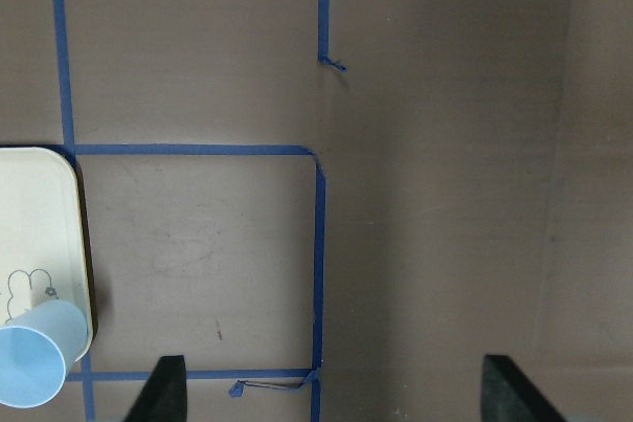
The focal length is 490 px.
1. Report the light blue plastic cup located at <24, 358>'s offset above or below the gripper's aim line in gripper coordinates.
137 mm down
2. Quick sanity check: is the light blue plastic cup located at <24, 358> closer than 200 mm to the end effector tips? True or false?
False
